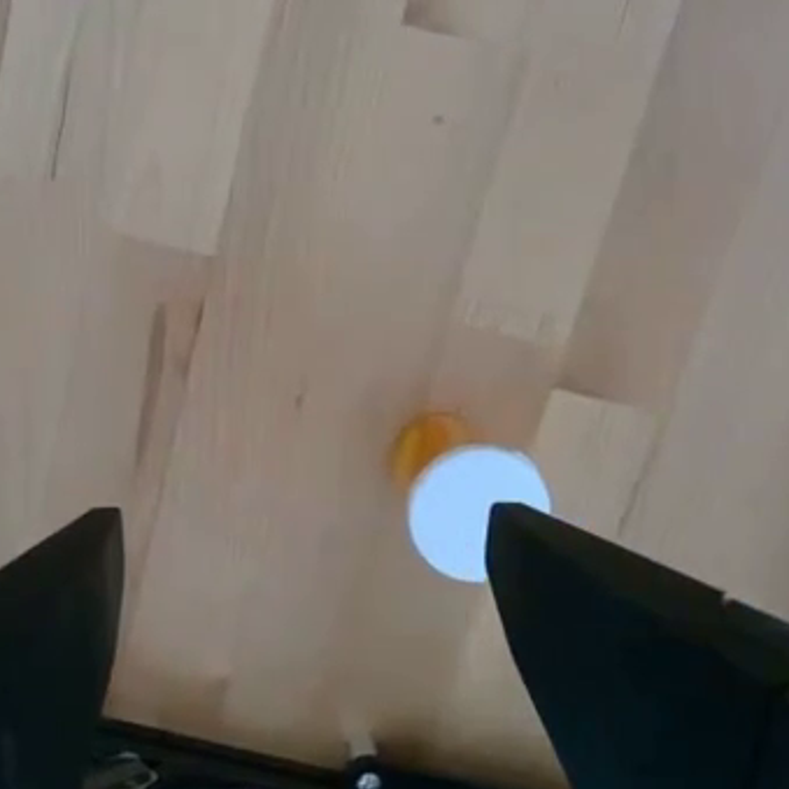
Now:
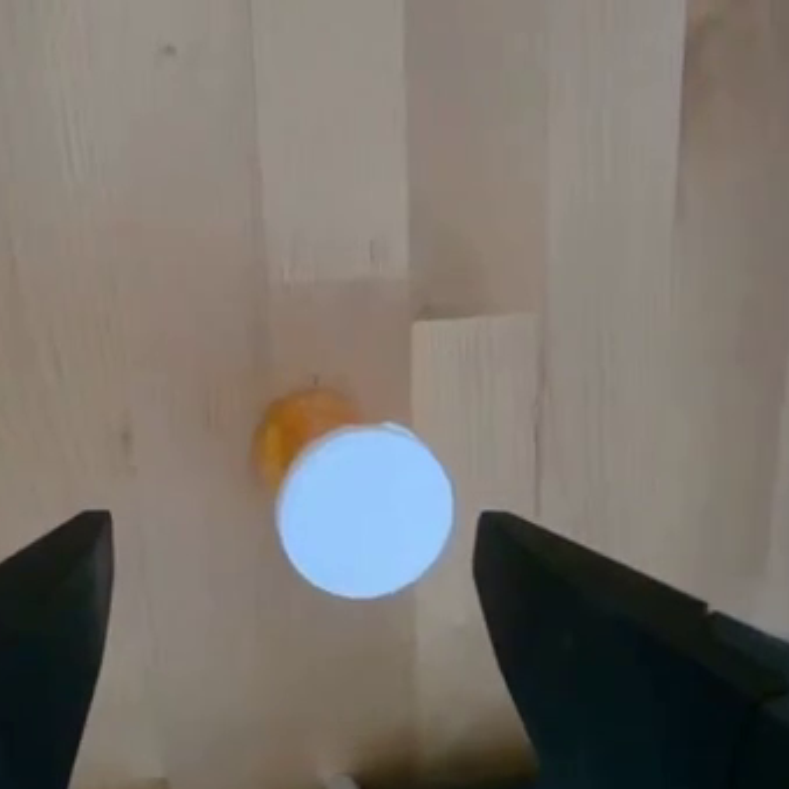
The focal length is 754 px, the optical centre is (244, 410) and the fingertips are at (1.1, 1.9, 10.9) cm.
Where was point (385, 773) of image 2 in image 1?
[398, 744]
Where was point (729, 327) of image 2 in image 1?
out of view
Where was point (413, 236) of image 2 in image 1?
[579, 319]
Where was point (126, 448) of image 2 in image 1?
[297, 409]
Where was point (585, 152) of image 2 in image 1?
[748, 296]
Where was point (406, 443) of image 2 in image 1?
[529, 472]
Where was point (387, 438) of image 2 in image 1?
[517, 462]
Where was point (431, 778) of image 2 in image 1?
[435, 765]
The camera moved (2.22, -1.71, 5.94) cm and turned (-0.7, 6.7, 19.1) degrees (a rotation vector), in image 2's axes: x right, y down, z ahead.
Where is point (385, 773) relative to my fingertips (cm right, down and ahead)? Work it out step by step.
Match in image 1: (398, 744)
Lens distortion: small
Without the rotation = (398, 744) rotated by (0.7, -6.7, -19.1) degrees = (405, 673)
Parallax in y = 673 - 773 = -100 px
Pixels from centre = 673 - 410 = 263 px
Depth = (focal length * move down - pixels from centre * move ahead) / parallax = (754 * (-1.71) - 263 * 5.94) / (-100) = (-1289.34 - 1562.22) / (-100) = -2851.56 / (-100) = 28.5 cm
Right of the camera: about 5.4 cm
Down from the camera: about 13.9 cm
From the fingertips = (right, down, depth) - fingertips = (5.4, 13.9, 28.5) - (1.1, 1.9, 10.9) = (4.3, 12.0, 17.6) cm
Between the fingers? no
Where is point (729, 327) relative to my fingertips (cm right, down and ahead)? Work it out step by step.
Match in image 1: out of view, so can't triangulate
Estimated depth: about 25.7 cm
Right of the camera: about 16.7 cm
Down from the camera: about -2.9 cm
From the fingertips = (right, down, depth) - fingertips = (16.7, -2.9, 25.7) - (1.1, 1.9, 10.9) = (15.6, -4.8, 14.8) cm
Between the fingers? no
